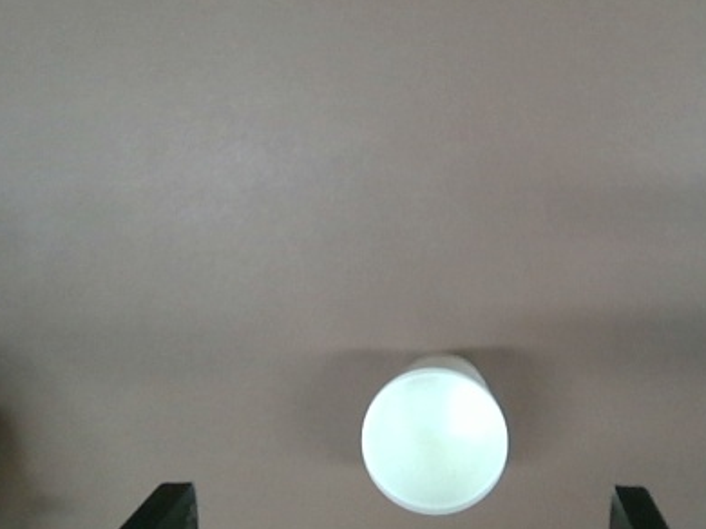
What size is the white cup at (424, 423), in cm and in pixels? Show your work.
Actual span: about 8.0 cm
Opposite edges: (398, 377), (471, 506)
Span in pixels = sqrt((471 - 398)^2 + (506 - 377)^2) = 148 px
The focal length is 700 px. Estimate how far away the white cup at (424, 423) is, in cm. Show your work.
Depth = focal length * actual span / span in pixels = 700 * 8.0 / 148 = 37.8 cm
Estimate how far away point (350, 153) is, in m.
0.44
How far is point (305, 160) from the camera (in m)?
0.44
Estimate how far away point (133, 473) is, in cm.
46.2
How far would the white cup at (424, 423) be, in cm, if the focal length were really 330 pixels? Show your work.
Depth = focal length * actual span / span in pixels = 330 * 8.0 / 148 = 17.8 cm
